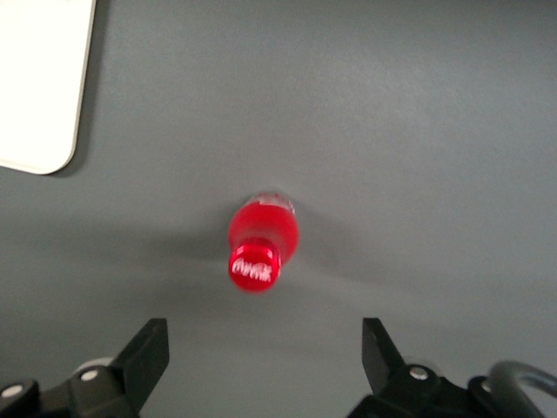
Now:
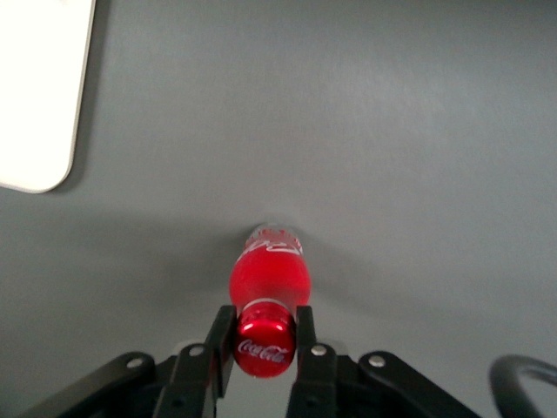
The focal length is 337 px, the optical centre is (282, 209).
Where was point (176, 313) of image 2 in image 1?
[173, 291]
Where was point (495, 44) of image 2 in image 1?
[473, 32]
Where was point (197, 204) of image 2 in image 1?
[193, 185]
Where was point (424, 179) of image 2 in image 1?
[408, 160]
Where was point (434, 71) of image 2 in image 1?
[416, 58]
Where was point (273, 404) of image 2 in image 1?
[267, 379]
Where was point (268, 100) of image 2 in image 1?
[259, 86]
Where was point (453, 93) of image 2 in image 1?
[434, 78]
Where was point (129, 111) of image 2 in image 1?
[128, 98]
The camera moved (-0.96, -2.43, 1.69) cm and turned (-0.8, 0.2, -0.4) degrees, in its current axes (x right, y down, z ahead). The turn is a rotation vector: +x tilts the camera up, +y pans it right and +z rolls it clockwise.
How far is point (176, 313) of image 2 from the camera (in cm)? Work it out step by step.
Same point in image 1: (173, 291)
Lens distortion: small
Without the rotation = (173, 291) rotated by (0.8, -0.2, 0.4) degrees = (172, 285)
Shift in y = 285 - 313 = -28 px
Pixels from centre = 285 - 209 = 76 px
Depth = (focal length · move down - pixels from centre · move ahead) / shift = (337 · (-2.43) - 76 · 1.69) / (-28) = (-818.91 - 128.44) / (-28) = -947.35 / (-28) = 33.8 cm
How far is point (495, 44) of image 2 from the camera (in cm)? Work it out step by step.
Same point in image 1: (473, 32)
Lens distortion: small
Without the rotation = (473, 32) rotated by (0.8, -0.2, 0.4) degrees = (474, 28)
Shift in x = 474 - 495 = -21 px
Pixels from centre = 474 - 282 = 192 px
Depth = (focal length · move right - pixels from centre · move ahead) / shift = (337 · (-0.96) - 192 · 1.69) / (-21) = (-323.52 - 324.48) / (-21) = -648 / (-21) = 30.9 cm
